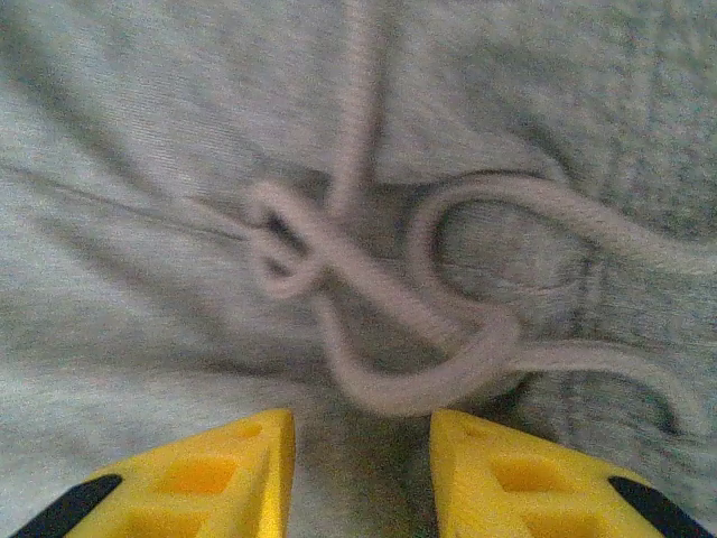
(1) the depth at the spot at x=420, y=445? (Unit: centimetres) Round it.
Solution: Seen from the camera, the spot at x=420, y=445 lies at a depth of 9 centimetres.
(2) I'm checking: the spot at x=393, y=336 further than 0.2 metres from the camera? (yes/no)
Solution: No.
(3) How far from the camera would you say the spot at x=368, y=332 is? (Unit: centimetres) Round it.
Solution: From where the picture was taken, the spot at x=368, y=332 is about 9 centimetres away.
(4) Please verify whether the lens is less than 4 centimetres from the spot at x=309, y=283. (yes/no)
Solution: No.
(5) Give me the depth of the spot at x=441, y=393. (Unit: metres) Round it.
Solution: Looking through the camera, the spot at x=441, y=393 is about 0.08 metres away.
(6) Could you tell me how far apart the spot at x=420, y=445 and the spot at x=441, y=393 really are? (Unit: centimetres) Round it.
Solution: Between the spot at x=420, y=445 and the spot at x=441, y=393, the distance is 2 centimetres.
